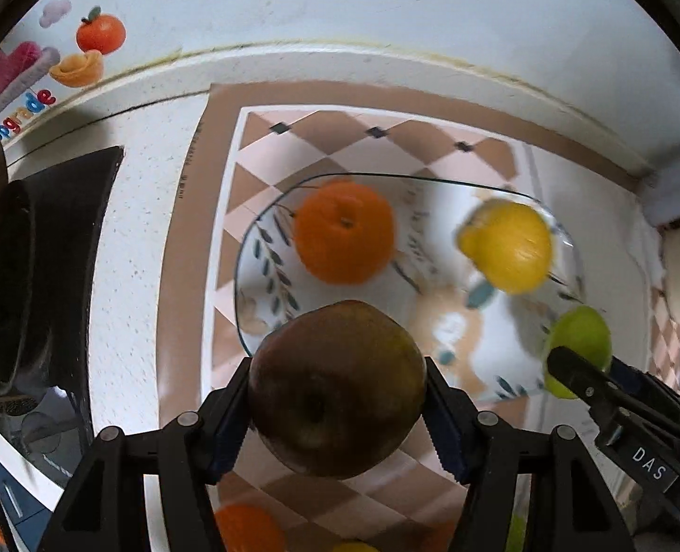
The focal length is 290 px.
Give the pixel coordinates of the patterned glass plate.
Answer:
(442, 338)

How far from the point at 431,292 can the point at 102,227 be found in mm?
310

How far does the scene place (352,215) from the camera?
6.50 inches

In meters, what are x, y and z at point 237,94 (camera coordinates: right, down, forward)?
(-0.101, -0.181, 0.231)

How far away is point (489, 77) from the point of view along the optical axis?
0.681ft

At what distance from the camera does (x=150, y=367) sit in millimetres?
199

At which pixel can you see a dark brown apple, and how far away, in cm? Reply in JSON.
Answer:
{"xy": [336, 387], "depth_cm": 7.3}

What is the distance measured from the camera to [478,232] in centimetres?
17.9

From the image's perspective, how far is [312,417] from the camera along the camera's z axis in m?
0.074

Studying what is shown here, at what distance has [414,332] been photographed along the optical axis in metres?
0.208

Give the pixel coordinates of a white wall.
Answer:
(381, 13)

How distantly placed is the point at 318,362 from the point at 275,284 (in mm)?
128

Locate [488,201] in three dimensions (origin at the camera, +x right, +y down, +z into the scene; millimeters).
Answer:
(127, -65, 217)

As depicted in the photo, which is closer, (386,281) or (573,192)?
(386,281)

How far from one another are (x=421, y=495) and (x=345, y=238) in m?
0.234

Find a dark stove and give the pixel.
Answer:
(51, 272)

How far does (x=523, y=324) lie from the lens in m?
0.212

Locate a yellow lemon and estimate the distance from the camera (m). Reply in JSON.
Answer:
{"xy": [506, 246], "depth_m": 0.167}

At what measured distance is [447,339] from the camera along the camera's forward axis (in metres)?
0.207

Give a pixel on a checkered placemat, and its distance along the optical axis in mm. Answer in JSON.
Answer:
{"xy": [287, 154], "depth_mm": 227}

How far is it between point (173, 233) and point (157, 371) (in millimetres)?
118

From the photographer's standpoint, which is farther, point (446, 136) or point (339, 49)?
point (446, 136)
